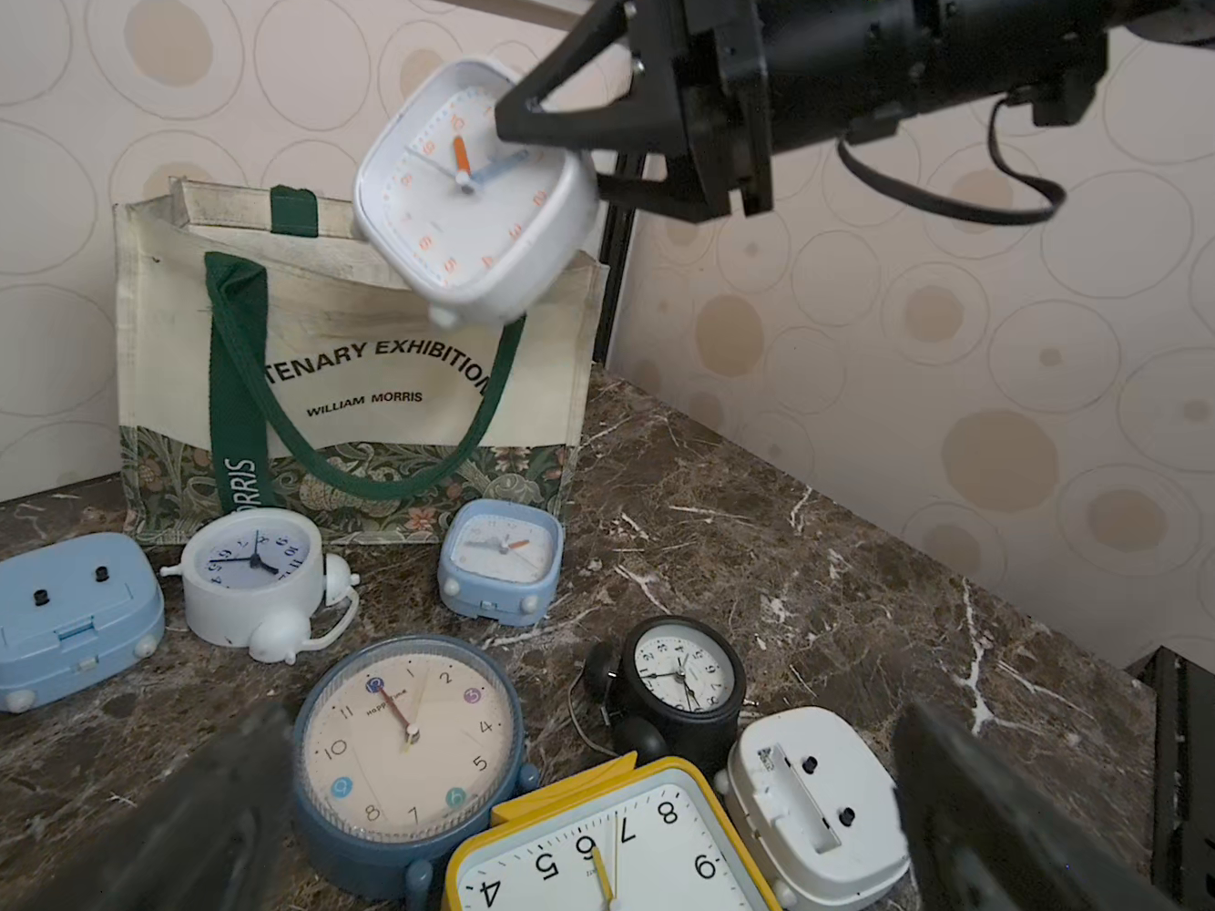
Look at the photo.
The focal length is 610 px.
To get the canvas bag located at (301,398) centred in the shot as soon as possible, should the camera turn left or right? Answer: left
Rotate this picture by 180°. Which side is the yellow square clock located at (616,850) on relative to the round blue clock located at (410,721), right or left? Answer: left
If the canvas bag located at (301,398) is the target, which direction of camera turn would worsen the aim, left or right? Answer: right
